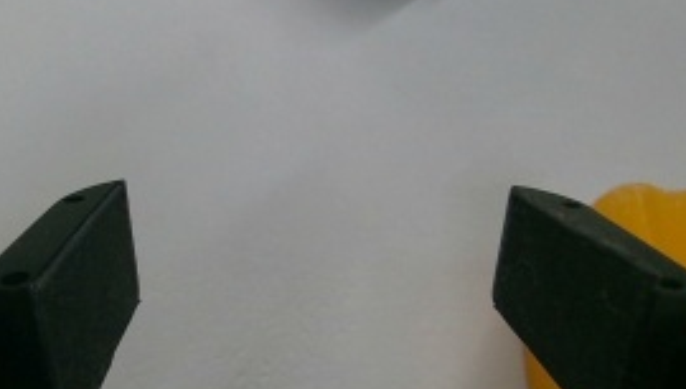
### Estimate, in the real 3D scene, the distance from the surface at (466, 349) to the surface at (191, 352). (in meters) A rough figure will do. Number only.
0.10

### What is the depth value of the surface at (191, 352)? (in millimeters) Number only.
178

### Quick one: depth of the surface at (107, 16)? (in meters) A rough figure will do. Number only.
0.24

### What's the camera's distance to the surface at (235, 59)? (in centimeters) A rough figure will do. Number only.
24

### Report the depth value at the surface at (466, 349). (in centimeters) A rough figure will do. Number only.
20

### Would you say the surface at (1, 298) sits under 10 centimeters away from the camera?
Yes.

